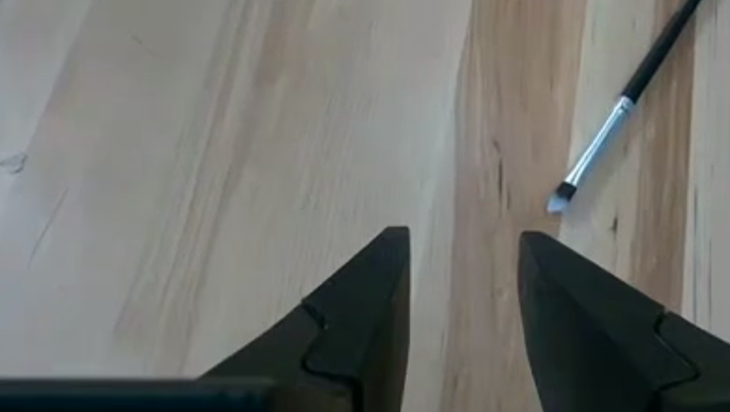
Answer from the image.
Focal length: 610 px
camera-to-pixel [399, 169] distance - 20.5 centimetres
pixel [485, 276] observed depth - 19.7 centimetres
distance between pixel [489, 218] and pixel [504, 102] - 4.3 centimetres
